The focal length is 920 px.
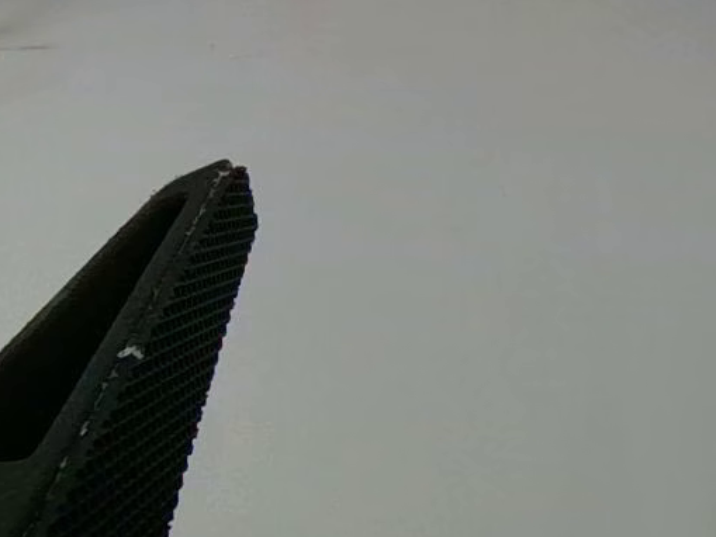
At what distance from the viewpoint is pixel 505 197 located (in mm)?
353

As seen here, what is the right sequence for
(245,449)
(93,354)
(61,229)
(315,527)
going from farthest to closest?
1. (61,229)
2. (245,449)
3. (315,527)
4. (93,354)

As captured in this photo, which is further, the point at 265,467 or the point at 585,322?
the point at 585,322

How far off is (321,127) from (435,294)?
0.125 metres

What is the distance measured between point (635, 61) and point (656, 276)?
154mm

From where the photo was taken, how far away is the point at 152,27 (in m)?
0.515

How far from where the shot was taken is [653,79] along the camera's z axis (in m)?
0.406

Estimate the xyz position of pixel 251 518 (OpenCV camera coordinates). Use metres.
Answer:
(-0.028, 0.068, 0.264)

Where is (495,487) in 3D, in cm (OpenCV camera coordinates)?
(3.9, 6.1, 25.6)

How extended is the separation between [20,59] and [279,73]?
0.468 feet

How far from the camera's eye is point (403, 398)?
0.286 metres

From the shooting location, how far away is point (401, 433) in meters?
0.276

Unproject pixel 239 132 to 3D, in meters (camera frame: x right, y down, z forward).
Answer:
(-0.050, -0.060, 0.418)

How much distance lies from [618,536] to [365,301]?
0.405 ft

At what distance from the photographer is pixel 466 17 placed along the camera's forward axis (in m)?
0.477

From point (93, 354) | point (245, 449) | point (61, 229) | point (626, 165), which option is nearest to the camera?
point (93, 354)

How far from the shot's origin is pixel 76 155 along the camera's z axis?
422 mm

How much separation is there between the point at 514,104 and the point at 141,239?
31.6cm

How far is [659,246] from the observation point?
1.043 feet

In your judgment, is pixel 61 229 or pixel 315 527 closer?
pixel 315 527

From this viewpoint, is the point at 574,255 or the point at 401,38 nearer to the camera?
the point at 574,255

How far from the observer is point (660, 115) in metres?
0.381
